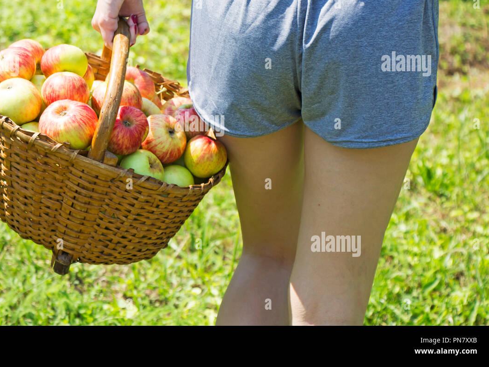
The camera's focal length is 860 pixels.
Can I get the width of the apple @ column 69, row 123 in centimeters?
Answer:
8
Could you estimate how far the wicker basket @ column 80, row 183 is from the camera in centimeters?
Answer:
120
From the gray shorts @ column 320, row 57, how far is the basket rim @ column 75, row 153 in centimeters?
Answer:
36
